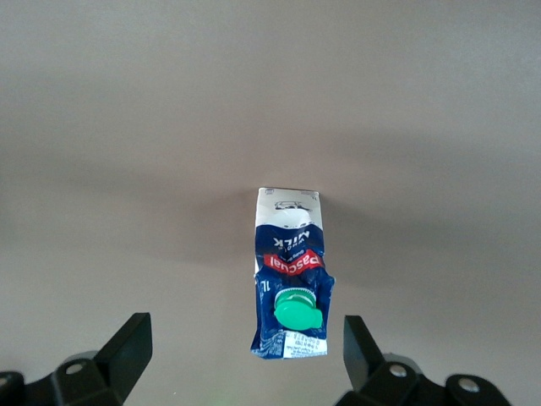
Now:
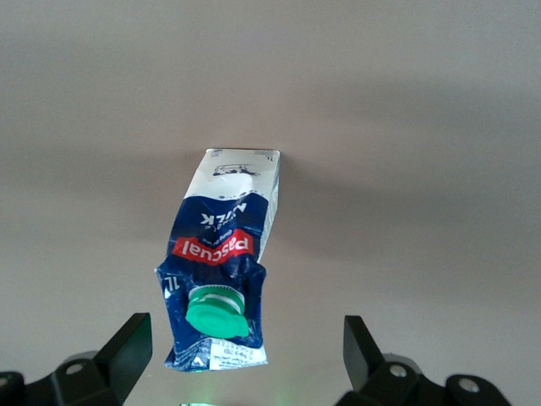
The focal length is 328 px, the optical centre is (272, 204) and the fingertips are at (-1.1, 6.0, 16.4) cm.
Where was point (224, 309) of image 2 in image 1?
[306, 305]
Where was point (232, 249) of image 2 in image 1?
[306, 264]
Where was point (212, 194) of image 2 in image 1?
[279, 224]
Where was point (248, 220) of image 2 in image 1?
[313, 243]
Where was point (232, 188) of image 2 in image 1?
[293, 219]
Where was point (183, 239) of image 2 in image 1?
[268, 255]
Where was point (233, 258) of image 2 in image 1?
[309, 269]
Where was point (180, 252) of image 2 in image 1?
[269, 264]
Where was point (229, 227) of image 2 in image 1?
[301, 248]
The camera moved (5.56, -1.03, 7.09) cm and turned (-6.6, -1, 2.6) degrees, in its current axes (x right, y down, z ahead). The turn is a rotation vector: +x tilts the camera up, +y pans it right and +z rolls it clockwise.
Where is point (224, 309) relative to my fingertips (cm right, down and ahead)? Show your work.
Same point in image 1: (306, 305)
Lens distortion: small
With the camera's turn undone = (306, 305) rotated by (6.6, 1, -2.6) degrees = (314, 263)
Parallax in x = 314 - 224 = 90 px
Pixels from centre = 314 - 272 = 42 px
Depth = (focal length * move right - pixels from centre * move ahead) / parallax = (328 * 5.56 - 42 * 7.09) / 90 = (1823.68 - 297.78) / 90 = 1525.9 / 90 = 17.0 cm
Right of the camera = (x - centre x) * depth / focal length = (224 - 272) * 17.0 / 328 = -2.5 cm
Down from the camera = (y - centre y) * depth / focal length = (309 - 204) * 17.0 / 328 = 5.4 cm
Offset = (right, down, depth) - fingertips = (-2.5, 5.4, 17.0) - (-1.1, 6.0, 16.4) = (-1.4, -0.6, 0.6) cm
If I closed now, would that point be between the fingertips? maybe
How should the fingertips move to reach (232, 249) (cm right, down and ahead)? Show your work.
Same point in image 1: (306, 264)
Lens distortion: small
With the camera's turn undone = (306, 264) rotated by (6.6, 1, -2.6) degrees = (313, 224)
Parallax in x = 313 - 232 = 81 px
Pixels from centre = 313 - 272 = 41 px
Depth = (focal length * move right - pixels from centre * move ahead) / parallax = (328 * 5.56 - 41 * 7.09) / 81 = (1823.68 - 290.69) / 81 = 1532.99 / 81 = 18.9 cm
Right of the camera = (x - centre x) * depth / focal length = (232 - 272) * 18.9 / 328 = -2.3 cm
Down from the camera = (y - centre y) * depth / focal length = (249 - 204) * 18.9 / 328 = 2.6 cm
Offset = (right, down, depth) - fingertips = (-2.3, 2.6, 18.9) - (-1.1, 6.0, 16.4) = (-1.2, -3.4, 2.5) cm
If I closed now, would that point be between the fingertips? no
